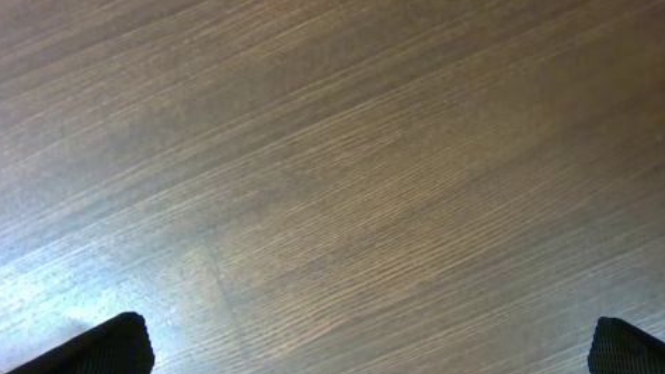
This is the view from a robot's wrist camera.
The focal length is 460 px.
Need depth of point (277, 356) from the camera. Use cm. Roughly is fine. 33 centimeters or so.
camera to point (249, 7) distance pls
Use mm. I'd estimate 343 millimeters.
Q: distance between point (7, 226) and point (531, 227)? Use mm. 387 millimeters
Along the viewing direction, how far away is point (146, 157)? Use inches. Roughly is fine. Roughly 14 inches.
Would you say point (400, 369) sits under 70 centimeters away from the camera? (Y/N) Y
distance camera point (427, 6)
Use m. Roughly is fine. 0.32 meters, roughly.
